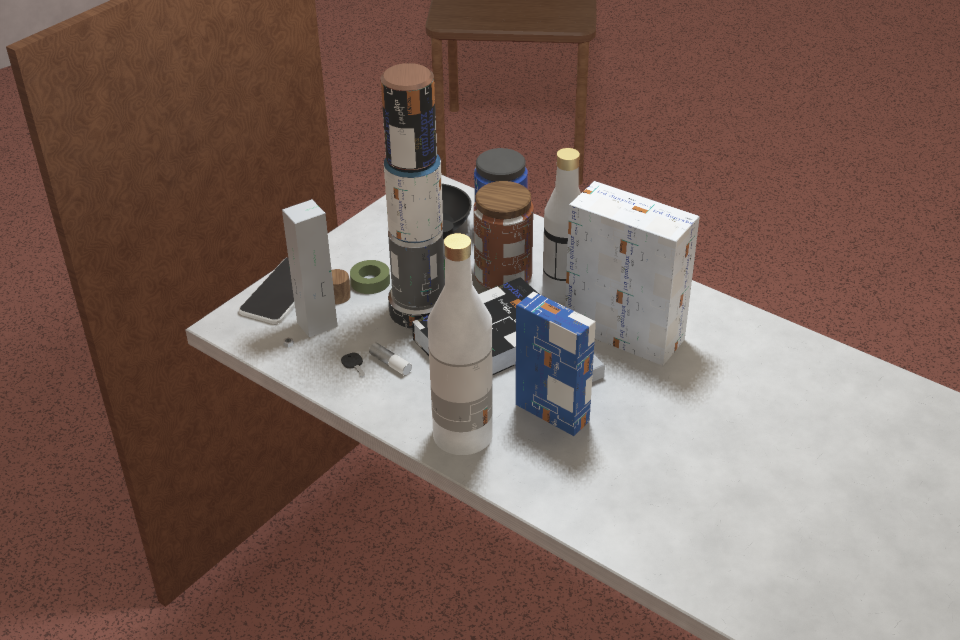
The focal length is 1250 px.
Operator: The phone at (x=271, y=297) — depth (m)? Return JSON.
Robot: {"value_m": 1.80}
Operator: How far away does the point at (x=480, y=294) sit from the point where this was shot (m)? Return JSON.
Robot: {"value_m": 1.76}
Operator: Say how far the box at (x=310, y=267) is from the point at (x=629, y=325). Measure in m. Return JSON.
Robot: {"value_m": 0.43}
